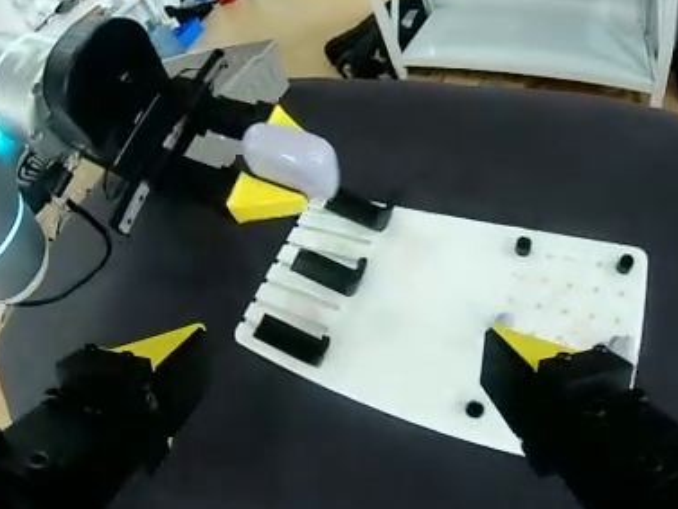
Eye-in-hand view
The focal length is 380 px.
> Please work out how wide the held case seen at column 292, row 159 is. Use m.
Roughly 0.029 metres.
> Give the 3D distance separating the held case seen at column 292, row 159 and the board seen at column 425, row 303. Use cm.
Roughly 14.8 centimetres.
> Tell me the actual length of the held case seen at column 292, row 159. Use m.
Roughly 0.054 metres.
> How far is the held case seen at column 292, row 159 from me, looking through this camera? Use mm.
Roughly 181 millimetres.
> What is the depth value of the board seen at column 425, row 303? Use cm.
Roughly 26.4 centimetres.
